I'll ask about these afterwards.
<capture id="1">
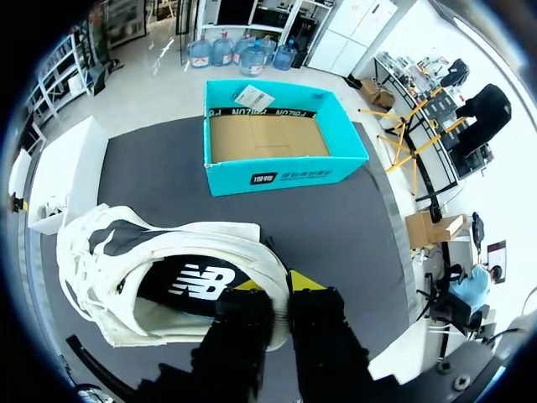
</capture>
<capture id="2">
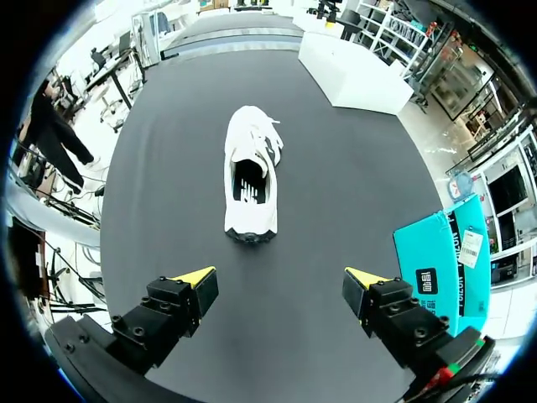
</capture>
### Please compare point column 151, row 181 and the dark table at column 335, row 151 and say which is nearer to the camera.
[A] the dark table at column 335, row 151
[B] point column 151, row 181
B

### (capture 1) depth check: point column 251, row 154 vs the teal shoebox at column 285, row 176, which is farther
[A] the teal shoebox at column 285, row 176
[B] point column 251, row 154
B

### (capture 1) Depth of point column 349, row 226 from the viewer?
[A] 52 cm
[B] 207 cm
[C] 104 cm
A

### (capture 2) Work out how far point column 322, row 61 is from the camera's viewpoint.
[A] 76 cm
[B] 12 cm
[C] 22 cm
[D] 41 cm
D

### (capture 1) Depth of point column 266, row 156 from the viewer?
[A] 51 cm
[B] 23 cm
A

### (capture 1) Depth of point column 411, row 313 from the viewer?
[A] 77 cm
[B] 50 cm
B

